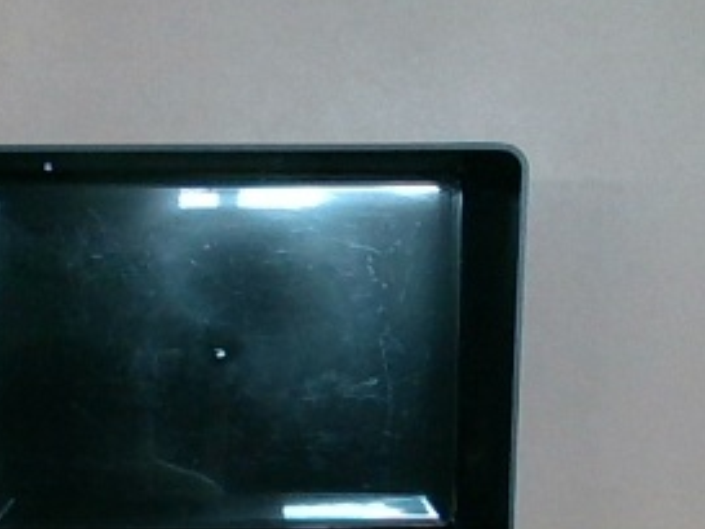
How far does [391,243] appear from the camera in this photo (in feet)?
2.03

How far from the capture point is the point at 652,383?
641 mm

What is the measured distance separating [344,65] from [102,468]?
0.940 feet

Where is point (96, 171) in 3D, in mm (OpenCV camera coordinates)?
(-151, -55, 588)

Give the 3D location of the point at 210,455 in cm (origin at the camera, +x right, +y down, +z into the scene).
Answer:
(-8.9, 11.9, 61.2)

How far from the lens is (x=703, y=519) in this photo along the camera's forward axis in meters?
0.65

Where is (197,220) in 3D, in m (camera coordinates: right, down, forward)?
(-0.094, -0.026, 0.607)

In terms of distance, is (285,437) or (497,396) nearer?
(497,396)

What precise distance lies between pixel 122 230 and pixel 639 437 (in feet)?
1.13

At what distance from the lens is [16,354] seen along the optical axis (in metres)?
0.60

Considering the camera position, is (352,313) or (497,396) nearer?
(497,396)

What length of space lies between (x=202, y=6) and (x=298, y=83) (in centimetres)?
7.2

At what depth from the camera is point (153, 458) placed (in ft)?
2.00

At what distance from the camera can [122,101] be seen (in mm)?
602

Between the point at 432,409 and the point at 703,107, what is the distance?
0.792ft

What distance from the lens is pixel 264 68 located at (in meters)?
0.61

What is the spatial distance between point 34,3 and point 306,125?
17.5cm

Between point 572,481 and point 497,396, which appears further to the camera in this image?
point 572,481

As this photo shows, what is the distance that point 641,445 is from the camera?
64.1cm

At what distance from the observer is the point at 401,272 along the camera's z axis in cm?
62.1

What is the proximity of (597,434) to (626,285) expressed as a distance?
9.4 cm
